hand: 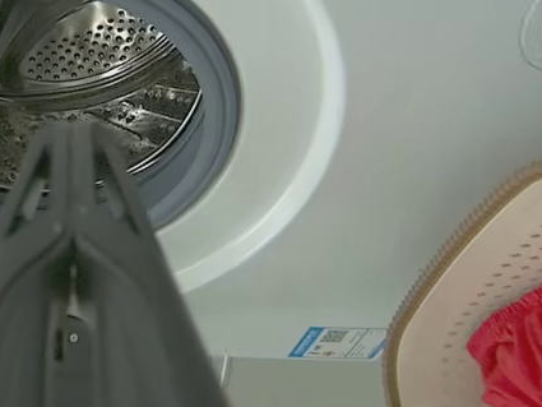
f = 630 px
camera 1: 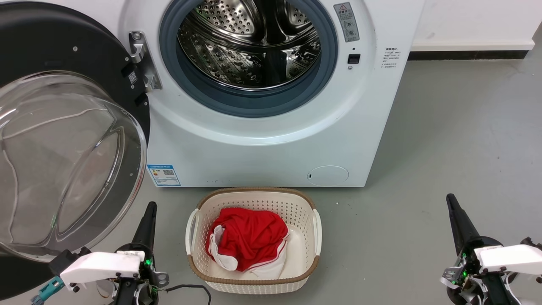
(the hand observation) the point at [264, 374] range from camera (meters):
1.27
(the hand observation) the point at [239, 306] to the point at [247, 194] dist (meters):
0.17
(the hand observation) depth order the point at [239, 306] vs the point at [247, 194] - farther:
point at [239, 306]
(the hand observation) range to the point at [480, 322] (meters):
0.66
